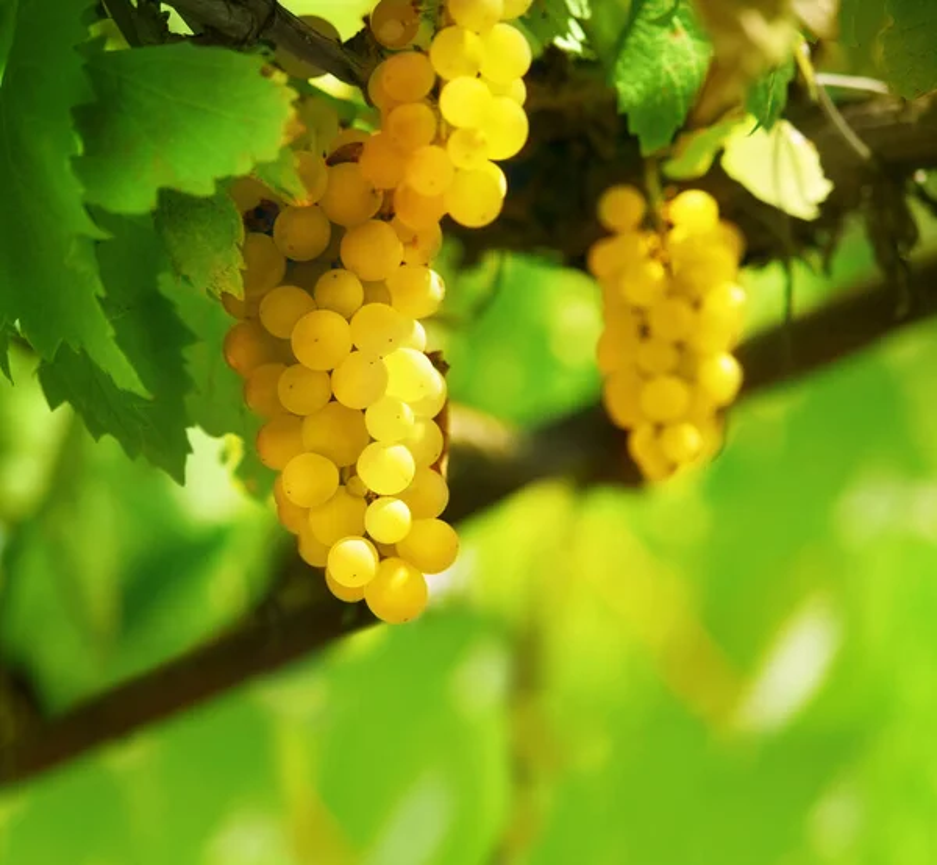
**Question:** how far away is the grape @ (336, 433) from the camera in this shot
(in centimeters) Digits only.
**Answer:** 51.2

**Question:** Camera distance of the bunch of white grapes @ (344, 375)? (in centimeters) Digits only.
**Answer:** 50.5

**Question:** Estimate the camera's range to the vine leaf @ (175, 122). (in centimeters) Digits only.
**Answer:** 48.0

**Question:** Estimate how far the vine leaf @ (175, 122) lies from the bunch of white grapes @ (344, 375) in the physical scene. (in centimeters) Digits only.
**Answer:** 7.7

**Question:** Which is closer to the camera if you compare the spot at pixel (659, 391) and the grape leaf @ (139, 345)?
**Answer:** grape leaf @ (139, 345)

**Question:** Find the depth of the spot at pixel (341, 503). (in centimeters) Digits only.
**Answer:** 51.4

